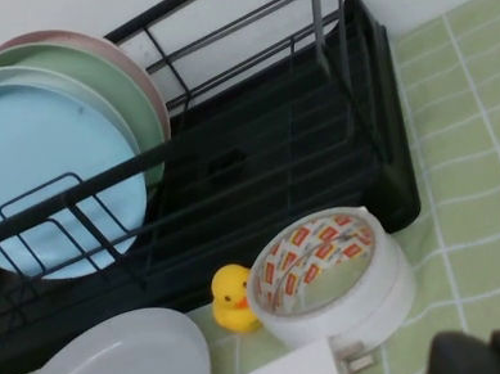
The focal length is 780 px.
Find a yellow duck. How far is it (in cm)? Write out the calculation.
Pixel: (233, 314)
Edge pixels: (225, 266), (239, 331)
Apparent size = √((239 - 225)² + (331 - 266)²) = 66 px
Actual size ≈ 4.2 cm
Depth = focal length × actual size / apparent size = 780 × 4.2 / 66 = 49.6 cm
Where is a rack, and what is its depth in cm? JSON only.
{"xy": [279, 91], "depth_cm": 43.4}
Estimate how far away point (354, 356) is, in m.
0.42
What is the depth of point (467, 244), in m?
0.43
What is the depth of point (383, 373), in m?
0.41
